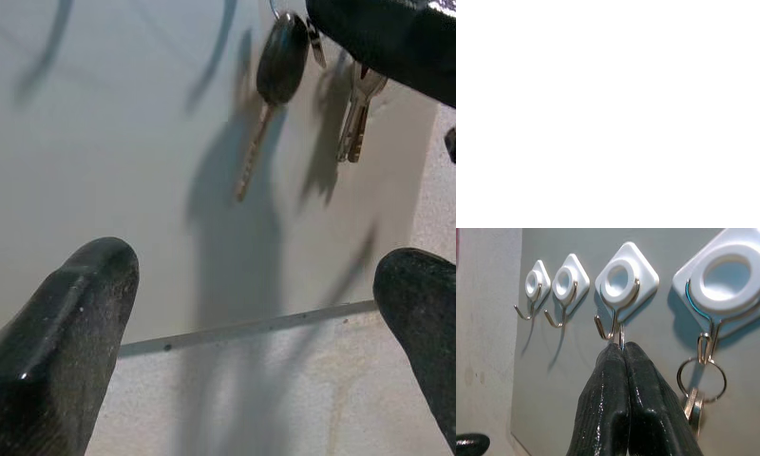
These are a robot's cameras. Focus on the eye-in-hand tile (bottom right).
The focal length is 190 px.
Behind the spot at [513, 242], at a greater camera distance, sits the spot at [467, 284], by 0.198 m.
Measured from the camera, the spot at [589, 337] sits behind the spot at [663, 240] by 0.047 m.
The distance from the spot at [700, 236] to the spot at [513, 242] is 0.262 m.
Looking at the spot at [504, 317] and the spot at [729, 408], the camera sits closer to the spot at [729, 408].
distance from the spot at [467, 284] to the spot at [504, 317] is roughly 0.271 m
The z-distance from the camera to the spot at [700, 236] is 0.096 m.
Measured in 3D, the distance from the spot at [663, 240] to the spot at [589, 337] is 0.086 m.
